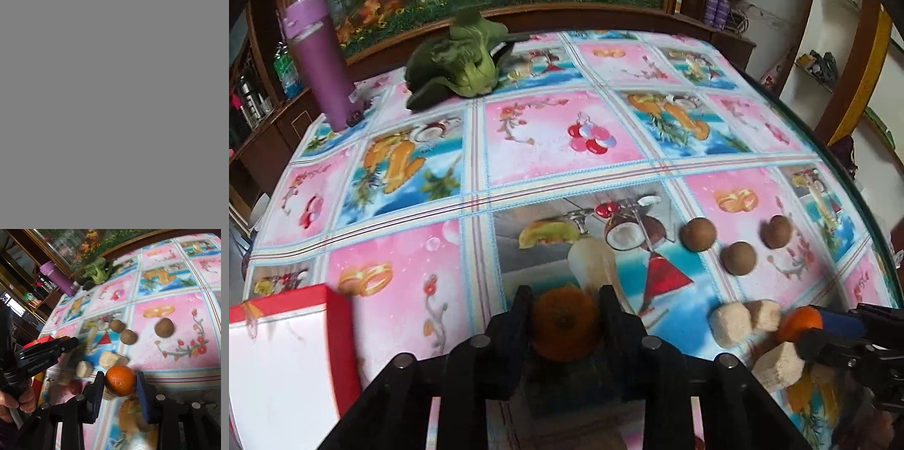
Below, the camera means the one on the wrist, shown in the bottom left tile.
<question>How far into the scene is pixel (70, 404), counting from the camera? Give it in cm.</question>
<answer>7 centimetres</answer>
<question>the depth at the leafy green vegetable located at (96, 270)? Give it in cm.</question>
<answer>35 centimetres</answer>
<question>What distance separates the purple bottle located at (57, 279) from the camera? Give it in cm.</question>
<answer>45 centimetres</answer>
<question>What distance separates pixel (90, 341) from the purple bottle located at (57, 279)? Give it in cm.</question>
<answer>40 centimetres</answer>
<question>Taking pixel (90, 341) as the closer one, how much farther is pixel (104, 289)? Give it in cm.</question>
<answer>11 centimetres</answer>
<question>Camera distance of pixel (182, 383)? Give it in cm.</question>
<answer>10 centimetres</answer>
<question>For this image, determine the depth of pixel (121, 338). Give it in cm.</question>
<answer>17 centimetres</answer>
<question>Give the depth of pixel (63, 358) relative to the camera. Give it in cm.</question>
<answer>26 centimetres</answer>
